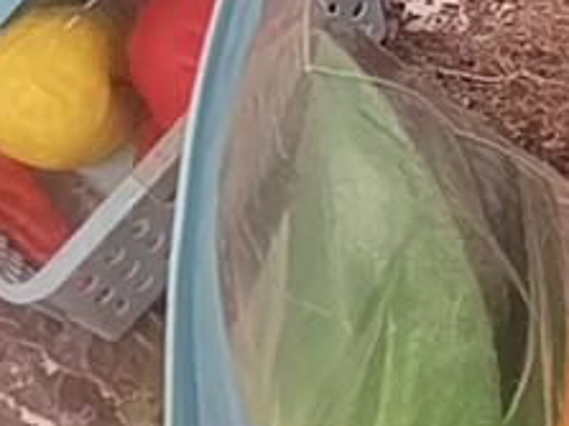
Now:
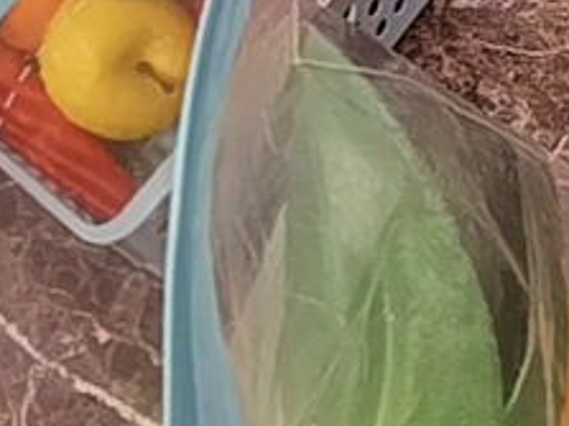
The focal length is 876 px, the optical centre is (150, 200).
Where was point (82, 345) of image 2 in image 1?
[30, 376]
